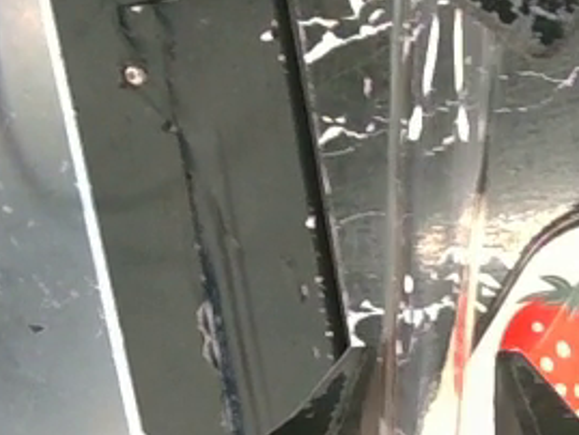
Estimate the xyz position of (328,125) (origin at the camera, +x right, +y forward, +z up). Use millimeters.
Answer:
(17, 359, 38)

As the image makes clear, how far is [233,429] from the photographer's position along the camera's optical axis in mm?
410

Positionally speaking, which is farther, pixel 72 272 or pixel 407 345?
pixel 72 272

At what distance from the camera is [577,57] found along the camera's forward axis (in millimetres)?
297

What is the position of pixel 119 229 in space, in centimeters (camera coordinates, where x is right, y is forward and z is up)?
(-7.9, 42.7, -0.6)

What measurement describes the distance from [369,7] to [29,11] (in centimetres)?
18.2

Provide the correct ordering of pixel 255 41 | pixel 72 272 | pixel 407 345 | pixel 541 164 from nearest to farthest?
pixel 407 345, pixel 541 164, pixel 255 41, pixel 72 272

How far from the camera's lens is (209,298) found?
40.5cm

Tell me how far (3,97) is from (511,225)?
0.270 meters

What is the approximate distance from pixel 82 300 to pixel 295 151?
0.152 meters

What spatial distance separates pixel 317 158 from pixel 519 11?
274 millimetres

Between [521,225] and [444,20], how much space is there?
0.715 feet

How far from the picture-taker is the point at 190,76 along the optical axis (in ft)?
1.278

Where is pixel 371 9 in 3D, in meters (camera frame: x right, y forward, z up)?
(0.033, 0.340, 0.083)

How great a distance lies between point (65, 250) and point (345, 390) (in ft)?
1.158

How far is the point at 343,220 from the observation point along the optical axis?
0.363 m

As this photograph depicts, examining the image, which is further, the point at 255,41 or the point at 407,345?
the point at 255,41

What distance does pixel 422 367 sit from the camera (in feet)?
0.475

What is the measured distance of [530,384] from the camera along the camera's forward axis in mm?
116

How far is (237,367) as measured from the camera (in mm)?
403

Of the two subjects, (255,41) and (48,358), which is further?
(48,358)

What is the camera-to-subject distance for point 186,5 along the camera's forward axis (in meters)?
0.385

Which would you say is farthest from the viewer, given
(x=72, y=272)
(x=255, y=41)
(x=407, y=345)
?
(x=72, y=272)
